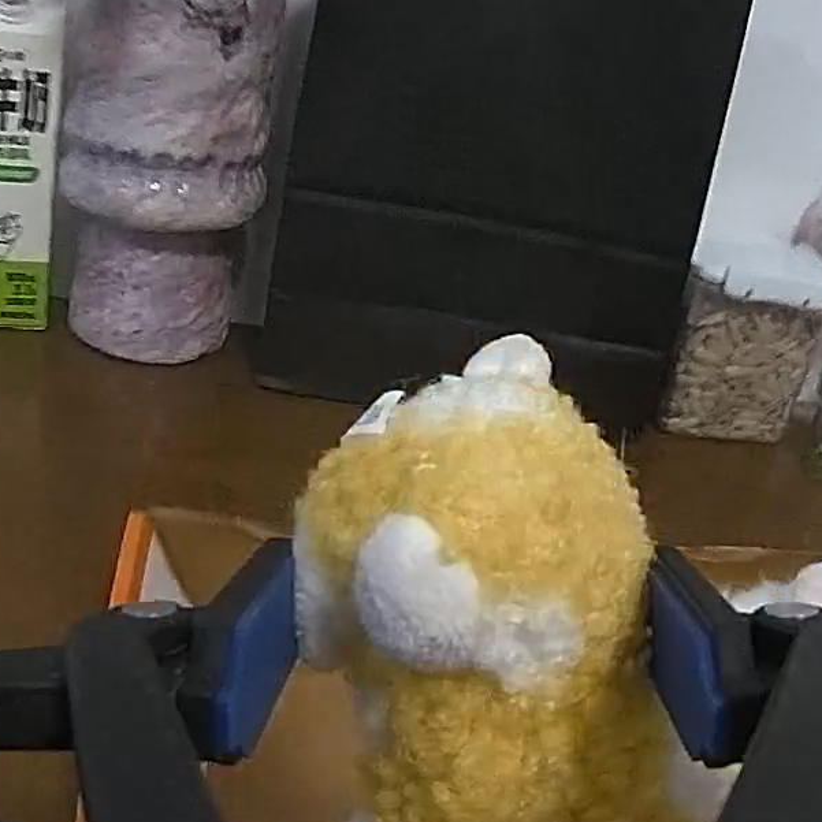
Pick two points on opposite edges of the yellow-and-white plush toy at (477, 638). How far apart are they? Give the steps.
Actual size ≈ 4.3 cm
Opposite edges: (350, 677), (644, 588)
Apparent size = √((644 - 350)² + (677 - 588)²) = 307 px
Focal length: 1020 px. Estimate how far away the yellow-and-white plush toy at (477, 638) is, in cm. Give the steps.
Distance from the camera = focal length · actual size / apparent size = 1020 · 4.3 / 307 = 14.3 cm
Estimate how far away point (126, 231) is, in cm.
60.6
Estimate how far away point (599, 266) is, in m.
0.630
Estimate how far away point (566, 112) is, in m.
0.599
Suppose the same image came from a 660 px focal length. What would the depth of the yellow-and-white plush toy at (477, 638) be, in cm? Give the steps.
Distance from the camera = focal length · actual size / apparent size = 660 · 4.3 / 307 = 9.2 cm
